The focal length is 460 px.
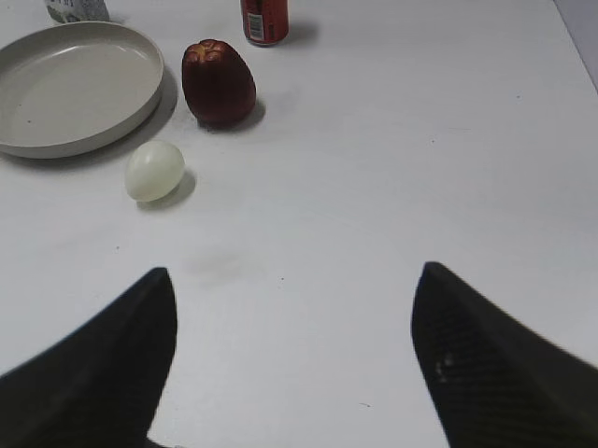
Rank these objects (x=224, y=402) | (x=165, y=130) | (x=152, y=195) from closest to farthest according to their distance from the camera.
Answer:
(x=224, y=402), (x=152, y=195), (x=165, y=130)

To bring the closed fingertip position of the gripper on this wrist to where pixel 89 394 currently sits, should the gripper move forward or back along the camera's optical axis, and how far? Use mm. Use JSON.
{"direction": "back", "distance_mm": 48}

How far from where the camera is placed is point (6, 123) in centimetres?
44.1

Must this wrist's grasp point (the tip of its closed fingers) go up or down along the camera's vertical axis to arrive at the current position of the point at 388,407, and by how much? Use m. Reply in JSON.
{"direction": "down", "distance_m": 0.100}

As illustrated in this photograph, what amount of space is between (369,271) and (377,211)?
0.182 feet

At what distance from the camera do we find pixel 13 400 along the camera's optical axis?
6.6 cm

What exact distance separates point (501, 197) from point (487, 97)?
0.379 feet

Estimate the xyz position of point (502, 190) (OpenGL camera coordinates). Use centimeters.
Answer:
(16.4, 1.3, -37.7)

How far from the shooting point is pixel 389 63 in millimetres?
477

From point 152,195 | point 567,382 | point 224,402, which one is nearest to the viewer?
point 567,382

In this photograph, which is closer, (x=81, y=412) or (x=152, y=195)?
(x=81, y=412)

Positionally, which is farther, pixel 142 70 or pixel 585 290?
pixel 142 70

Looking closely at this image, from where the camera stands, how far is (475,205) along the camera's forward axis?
372 mm

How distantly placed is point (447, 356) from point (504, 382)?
25 millimetres

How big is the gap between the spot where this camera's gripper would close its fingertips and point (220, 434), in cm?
21.3

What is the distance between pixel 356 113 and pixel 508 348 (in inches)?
14.94

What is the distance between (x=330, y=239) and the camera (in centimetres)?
36.9

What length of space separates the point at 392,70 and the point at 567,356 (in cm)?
42.8

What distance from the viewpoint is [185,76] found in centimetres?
39.9

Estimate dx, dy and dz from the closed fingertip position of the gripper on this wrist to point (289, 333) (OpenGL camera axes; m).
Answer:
(-0.007, -0.065, -0.206)

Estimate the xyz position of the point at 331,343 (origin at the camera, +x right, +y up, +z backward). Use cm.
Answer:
(2.1, -9.5, -31.9)

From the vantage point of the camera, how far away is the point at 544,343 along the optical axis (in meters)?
0.082

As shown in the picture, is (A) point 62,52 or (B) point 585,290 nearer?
(B) point 585,290

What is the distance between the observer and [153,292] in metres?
0.103

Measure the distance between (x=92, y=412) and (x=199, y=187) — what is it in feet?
1.127

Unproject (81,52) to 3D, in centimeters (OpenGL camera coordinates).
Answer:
(-23.7, 16.7, -50.0)

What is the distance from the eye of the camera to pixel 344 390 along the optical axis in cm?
29.9
